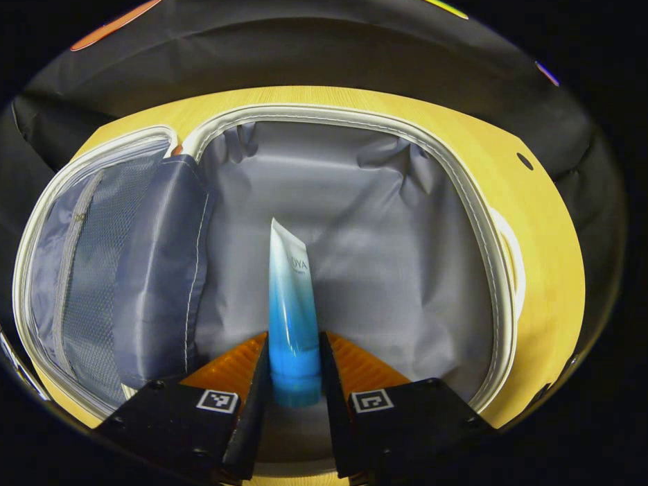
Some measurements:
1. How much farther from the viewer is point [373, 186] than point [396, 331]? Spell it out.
Two inches.
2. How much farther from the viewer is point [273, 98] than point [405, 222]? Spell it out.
Three inches.
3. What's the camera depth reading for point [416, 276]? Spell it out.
Seven inches.
